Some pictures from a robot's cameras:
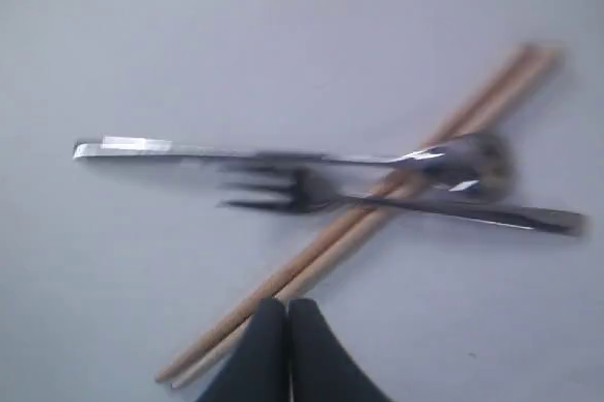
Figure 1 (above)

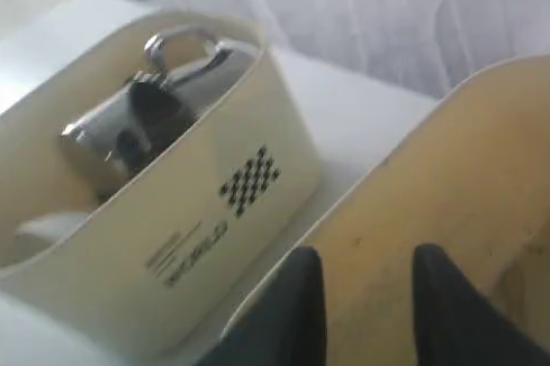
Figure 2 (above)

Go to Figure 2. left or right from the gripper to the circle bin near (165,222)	left
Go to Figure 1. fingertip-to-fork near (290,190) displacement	0.8 cm right, 0.2 cm up, 13.3 cm forward
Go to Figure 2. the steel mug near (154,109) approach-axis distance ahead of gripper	28.0 cm
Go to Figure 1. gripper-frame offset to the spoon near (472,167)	9.0 cm right, 1.6 cm up, 12.5 cm forward
